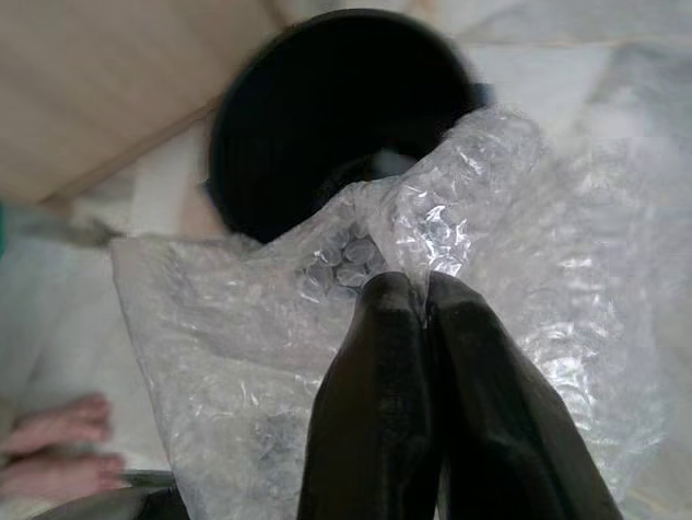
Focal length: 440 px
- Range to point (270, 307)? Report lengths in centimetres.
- About 13.7 centimetres.
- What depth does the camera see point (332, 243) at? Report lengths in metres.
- About 0.132 metres.
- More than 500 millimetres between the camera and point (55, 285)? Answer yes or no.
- Yes.
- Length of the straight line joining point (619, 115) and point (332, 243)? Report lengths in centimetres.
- About 68.7 centimetres.
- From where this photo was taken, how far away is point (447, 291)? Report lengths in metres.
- About 0.080 metres.
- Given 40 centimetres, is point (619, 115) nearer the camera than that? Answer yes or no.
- No.
